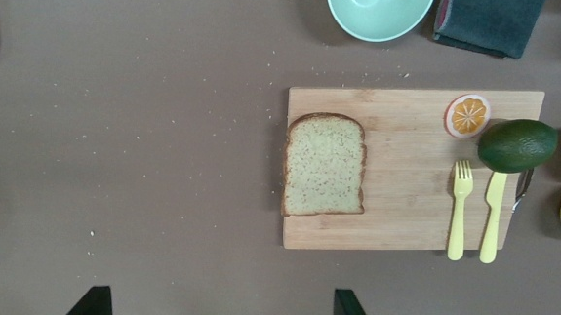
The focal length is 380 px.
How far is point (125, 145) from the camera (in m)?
0.524
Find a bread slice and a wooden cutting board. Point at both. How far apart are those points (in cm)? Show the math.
Bread slice: at (325, 148), depth: about 49.1 cm
Wooden cutting board: at (412, 151), depth: about 50.8 cm
Offset across the image: about 12.1 cm
Depth offset = 50.8 - 49.1 = 1.7 cm
Total distance = sqrt(offset across the image^2 + depth offset^2) = sqrt(12.1^2 + 1.7^2) = 12.2 cm
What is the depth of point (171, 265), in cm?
59.0
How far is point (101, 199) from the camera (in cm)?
55.3
